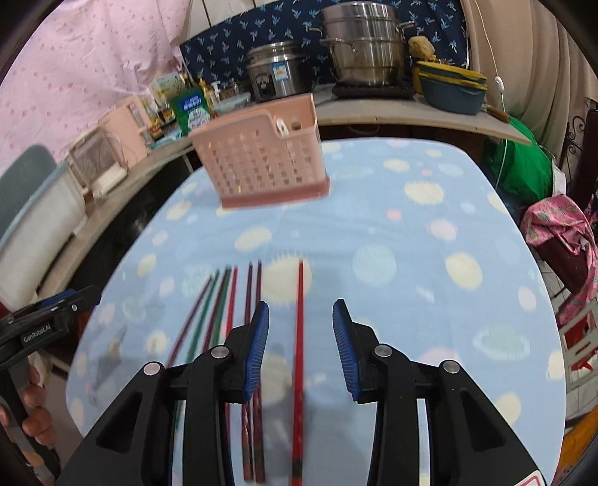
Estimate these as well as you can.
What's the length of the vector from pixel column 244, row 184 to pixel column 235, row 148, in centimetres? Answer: 6 cm
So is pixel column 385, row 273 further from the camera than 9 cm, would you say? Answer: yes
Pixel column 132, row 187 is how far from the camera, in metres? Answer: 0.46 m
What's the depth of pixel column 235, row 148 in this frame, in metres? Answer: 0.30 m
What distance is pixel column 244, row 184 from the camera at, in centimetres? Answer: 34 cm
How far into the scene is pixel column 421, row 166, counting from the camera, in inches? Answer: 14 in
